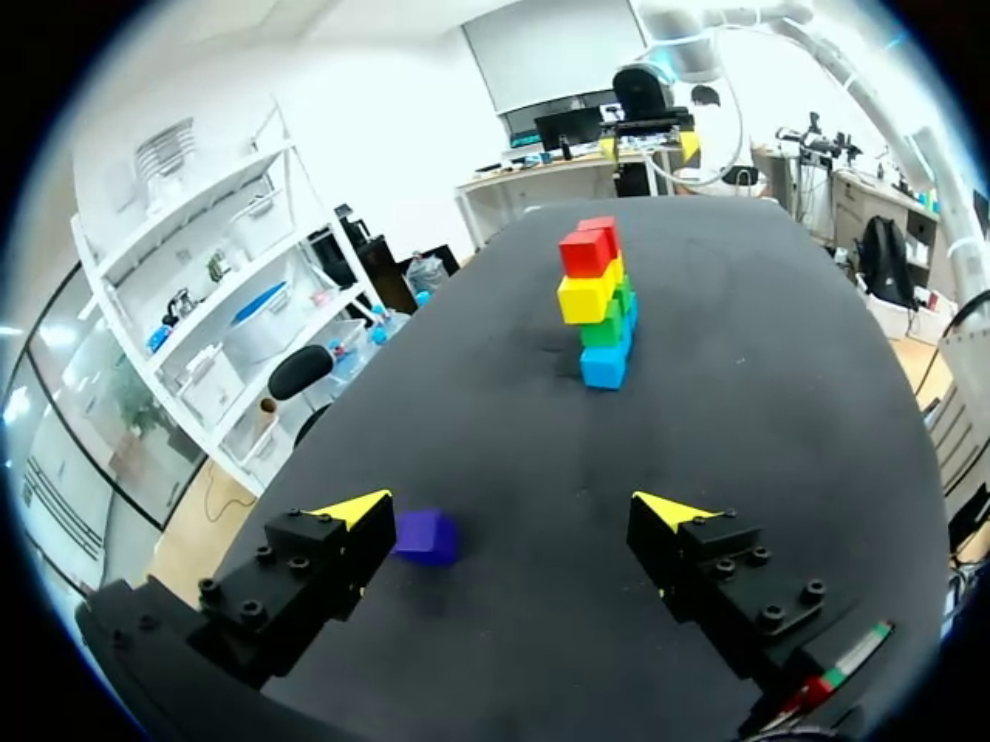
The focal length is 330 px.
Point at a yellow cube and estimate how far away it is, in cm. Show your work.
Location: (582, 297)
Opposite edges: (584, 278), (594, 322)
Apparent size = √((594 - 584)² + (322 - 278)²) = 45 px
True size ≈ 3.4 cm
Distance from the camera = focal length · true size / apparent size = 330 · 3.4 / 45 = 24.9 cm
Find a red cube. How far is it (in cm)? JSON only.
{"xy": [607, 223], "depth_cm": 24.3}
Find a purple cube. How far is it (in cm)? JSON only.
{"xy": [424, 532], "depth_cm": 18.6}
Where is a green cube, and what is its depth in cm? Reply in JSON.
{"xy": [604, 333], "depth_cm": 25.5}
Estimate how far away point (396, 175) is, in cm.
215.4
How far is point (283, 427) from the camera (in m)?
1.212
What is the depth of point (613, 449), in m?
0.226
